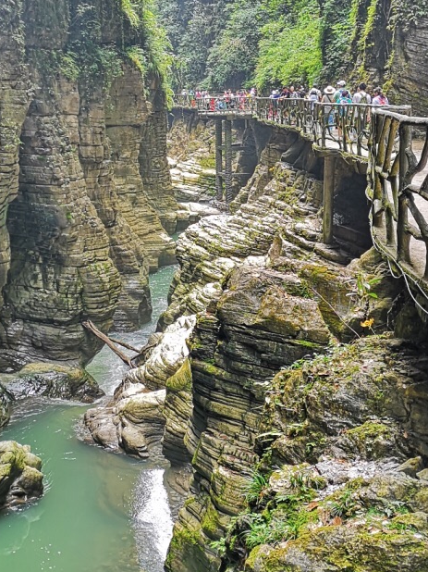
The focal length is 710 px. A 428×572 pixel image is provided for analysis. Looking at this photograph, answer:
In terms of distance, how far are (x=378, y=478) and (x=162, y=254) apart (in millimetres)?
26410

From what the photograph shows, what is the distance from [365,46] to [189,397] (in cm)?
1421

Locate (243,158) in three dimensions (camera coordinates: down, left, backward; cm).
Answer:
(-659, -147, -3791)

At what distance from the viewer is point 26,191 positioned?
21632 millimetres

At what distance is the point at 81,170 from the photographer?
23.8 metres

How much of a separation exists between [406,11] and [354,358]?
50.2 feet

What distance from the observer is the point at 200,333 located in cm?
1073

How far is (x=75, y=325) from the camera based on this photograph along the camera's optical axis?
72.8 ft

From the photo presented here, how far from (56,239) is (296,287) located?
13511 mm

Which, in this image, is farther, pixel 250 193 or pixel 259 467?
pixel 250 193

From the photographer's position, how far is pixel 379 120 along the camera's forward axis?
7956mm

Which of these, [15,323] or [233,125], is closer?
[15,323]

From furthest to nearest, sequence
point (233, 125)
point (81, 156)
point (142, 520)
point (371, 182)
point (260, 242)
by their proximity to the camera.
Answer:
point (233, 125)
point (81, 156)
point (260, 242)
point (142, 520)
point (371, 182)

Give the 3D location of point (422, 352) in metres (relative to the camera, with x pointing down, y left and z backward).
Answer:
(0.63, -1.94, -6.86)

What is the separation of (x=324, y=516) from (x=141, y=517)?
9431 mm

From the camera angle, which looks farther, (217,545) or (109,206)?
(109,206)

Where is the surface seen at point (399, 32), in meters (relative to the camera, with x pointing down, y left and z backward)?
(-6.76, -4.94, -20.07)

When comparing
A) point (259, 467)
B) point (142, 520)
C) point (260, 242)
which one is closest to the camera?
point (259, 467)

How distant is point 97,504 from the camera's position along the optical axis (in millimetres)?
14687

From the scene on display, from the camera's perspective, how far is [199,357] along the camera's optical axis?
10.7 m

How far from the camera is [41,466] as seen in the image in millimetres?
15429

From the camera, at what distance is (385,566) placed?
16.1 ft

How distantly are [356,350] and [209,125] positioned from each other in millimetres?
41181
